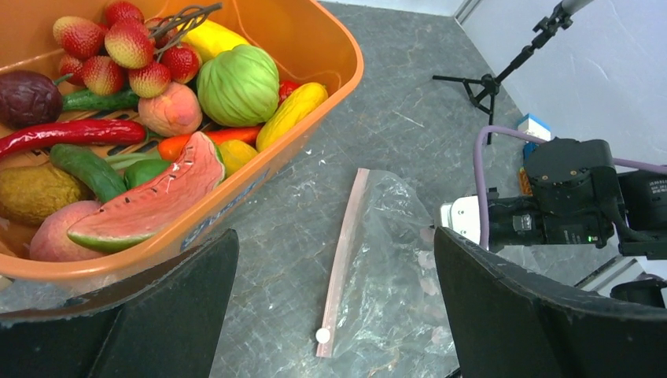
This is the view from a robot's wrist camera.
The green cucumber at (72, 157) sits 30.4 centimeters from the camera.
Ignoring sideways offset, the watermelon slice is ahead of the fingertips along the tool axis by 7.3 centimeters.
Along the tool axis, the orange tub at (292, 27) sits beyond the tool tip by 35.4 centimeters.
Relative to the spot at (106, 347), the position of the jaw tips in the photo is higher.
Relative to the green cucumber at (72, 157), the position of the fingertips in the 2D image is lower.
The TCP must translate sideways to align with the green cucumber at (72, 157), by 23.8 centimeters left.
